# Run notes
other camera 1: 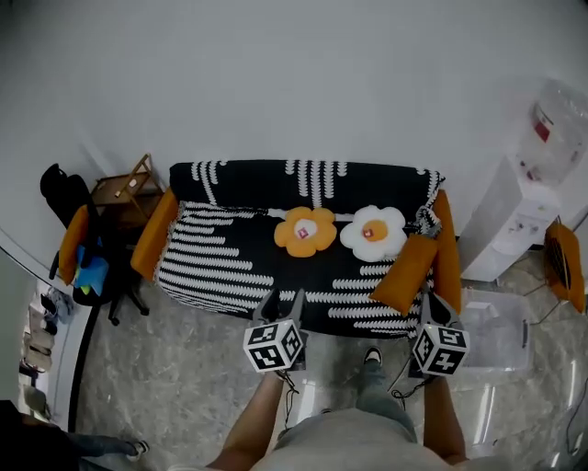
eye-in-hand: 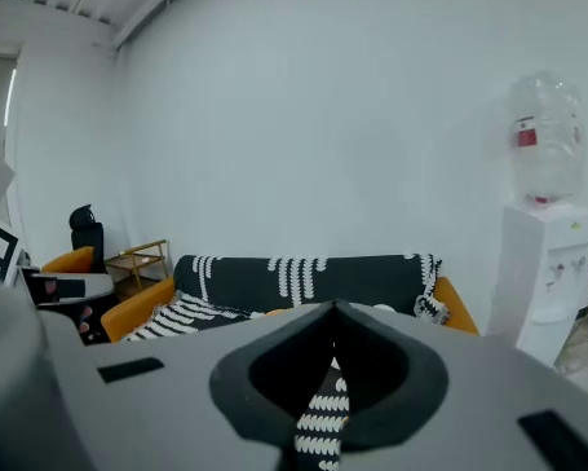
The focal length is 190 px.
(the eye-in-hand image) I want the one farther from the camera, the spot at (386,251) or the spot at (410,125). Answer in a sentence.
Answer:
Between the spot at (386,251) and the spot at (410,125), the more distant from the lens is the spot at (386,251).
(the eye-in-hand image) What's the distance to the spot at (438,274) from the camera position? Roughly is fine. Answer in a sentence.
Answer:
The spot at (438,274) is at a depth of 714 millimeters.
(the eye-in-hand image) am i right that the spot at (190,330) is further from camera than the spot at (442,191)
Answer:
Yes
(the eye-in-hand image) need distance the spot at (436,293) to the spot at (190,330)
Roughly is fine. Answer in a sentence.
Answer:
A string stretched from the spot at (436,293) to the spot at (190,330) would measure 1168 millimeters.
